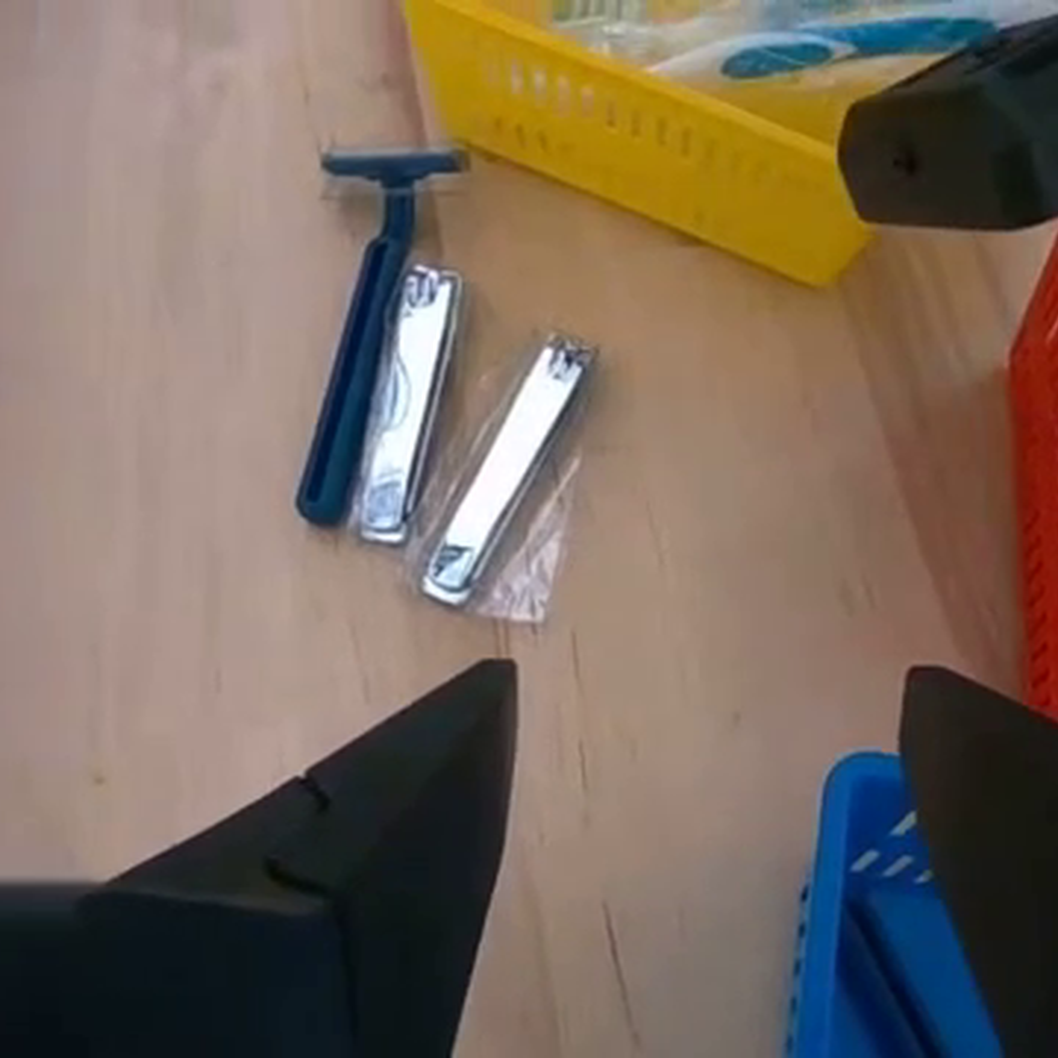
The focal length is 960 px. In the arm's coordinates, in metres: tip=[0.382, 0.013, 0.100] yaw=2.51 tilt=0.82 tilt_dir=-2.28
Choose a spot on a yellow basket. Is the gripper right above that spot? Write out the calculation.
Yellow basket: pixel (621, 133)
Spot straight below the gripper: (641, 844)
Gap right in the image: about -0.010 m
Gap up in the image: about 0.176 m
Image right, in the arm's axes = (cos(yaw), sin(yaw)) = (cos(2.51), sin(2.51)) = (-0.807, 0.590)
Image up, in the arm's axes = (-sin(yaw), cos(yaw)) = (-0.590, -0.807)
Move = gap right * image right + gap up * image up = -0.010 * (-0.807, 0.590) + 0.176 * (-0.590, -0.807) = (-0.096, -0.148) m
Target = tip + move = (0.382, 0.013) + (-0.096, -0.148) = (0.286, -0.135) m
Distance to move = sqrt((-0.096)^2 + (-0.148)^2) = 0.176 m
Lined up (within 0.02 m)? 0.176 >= 0.02, so no
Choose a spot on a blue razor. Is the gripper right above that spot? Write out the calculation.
Blue razor: pixel (357, 324)
Spot straight below the gripper: (641, 844)
Gap right in the image: about -0.078 m
Gap up in the image: about 0.130 m
Image right, in the arm's axes = (cos(yaw), sin(yaw)) = (cos(2.51), sin(2.51)) = (-0.807, 0.590)
Image up, in the arm's axes = (-sin(yaw), cos(yaw)) = (-0.590, -0.807)
Move = gap right * image right + gap up * image up = -0.078 * (-0.807, 0.590) + 0.130 * (-0.590, -0.807) = (-0.014, -0.151) m
Target = tip + move = (0.382, 0.013) + (-0.014, -0.151) = (0.368, -0.138) m
Distance to move = sqrt((-0.014)^2 + (-0.151)^2) = 0.152 m
Lined up (within 0.02 m)? 0.152 >= 0.02, so no
